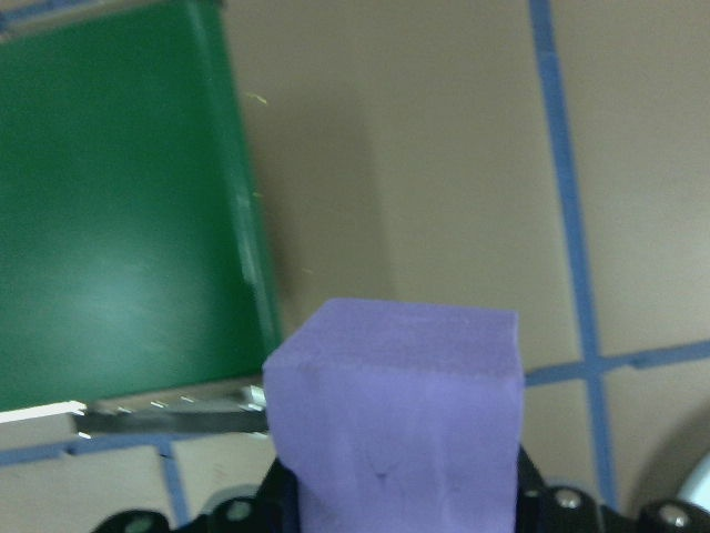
The purple block at (398, 418) — depth? Measure in cm.
about 12.0 centimeters

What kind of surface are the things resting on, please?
A beige surface with blue lines

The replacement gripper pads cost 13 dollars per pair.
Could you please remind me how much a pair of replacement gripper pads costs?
13 dollars

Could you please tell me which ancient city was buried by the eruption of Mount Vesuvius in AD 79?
Pompeii was buried by that eruption, as was nearby Herculaneum.

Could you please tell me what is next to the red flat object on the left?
The flat object on the left is actually green, and a purple block is near its lower right corner.

Give me the depth of the surface at (653, 70). Measure in cm.
about 25.1 centimeters

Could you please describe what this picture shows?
A robot gripper holds a purple block above a beige surface marked with blue lines, with a green, flat-looking object to the left and part of a pale rounded object at the lower right.

